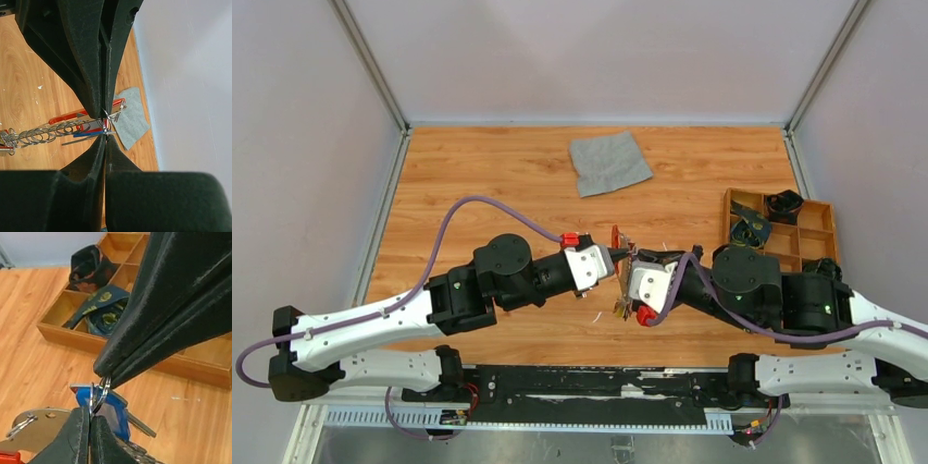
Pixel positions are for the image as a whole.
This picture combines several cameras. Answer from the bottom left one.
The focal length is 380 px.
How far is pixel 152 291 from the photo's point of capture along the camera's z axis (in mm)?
115

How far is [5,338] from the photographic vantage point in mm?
747

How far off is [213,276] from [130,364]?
4.6 centimetres

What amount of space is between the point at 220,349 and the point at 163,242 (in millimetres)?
453

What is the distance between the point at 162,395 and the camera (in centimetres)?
55.4

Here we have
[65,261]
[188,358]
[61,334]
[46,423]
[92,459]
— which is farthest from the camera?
[65,261]

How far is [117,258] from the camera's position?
0.78 meters

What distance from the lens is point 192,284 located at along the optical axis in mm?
108

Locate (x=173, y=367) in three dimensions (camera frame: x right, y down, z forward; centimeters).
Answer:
(8.2, 2.9, 55.4)

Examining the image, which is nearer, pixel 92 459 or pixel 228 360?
pixel 92 459

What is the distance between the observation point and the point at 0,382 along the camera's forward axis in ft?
2.21

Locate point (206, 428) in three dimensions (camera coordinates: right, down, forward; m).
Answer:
(0.118, 0.106, 0.501)

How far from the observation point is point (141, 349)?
0.13 m

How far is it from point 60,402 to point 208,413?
0.753 feet

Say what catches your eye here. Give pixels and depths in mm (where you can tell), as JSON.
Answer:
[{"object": "blue-headed key", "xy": [113, 410], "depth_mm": 153}, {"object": "small silvery ring", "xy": [105, 388]}, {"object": "wooden compartment tray", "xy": [201, 365], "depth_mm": 517}]

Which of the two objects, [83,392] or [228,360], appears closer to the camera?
[83,392]

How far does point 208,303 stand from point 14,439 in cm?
9.9

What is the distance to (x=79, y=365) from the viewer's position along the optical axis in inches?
25.22
